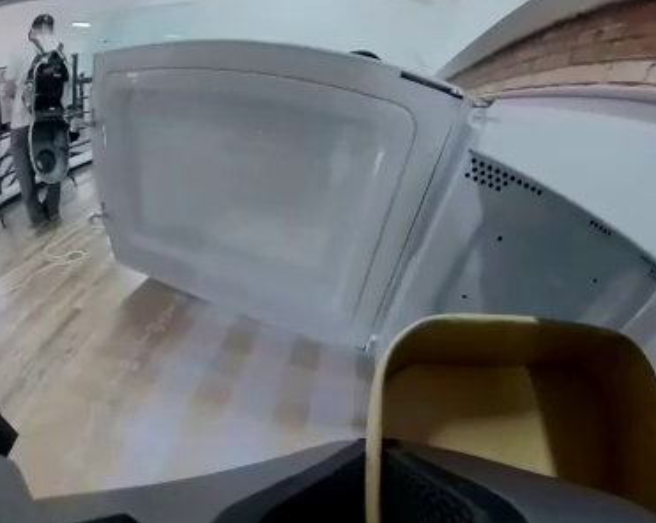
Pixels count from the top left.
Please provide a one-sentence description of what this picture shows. A gripper holds a yellow container in front of an open white microwave, while a person wearing a backpack stands in the background on a wood-look floor.
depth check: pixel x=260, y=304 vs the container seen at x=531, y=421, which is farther My answer is pixel x=260, y=304.
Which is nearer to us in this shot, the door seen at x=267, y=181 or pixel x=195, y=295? Pretty sure it's the door seen at x=267, y=181.
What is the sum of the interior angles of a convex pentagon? 540 degrees
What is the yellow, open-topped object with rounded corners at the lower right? A container
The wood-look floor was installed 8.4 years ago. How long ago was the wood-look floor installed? The floor was installed 8.4 years ago.
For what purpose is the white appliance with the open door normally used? Heating food
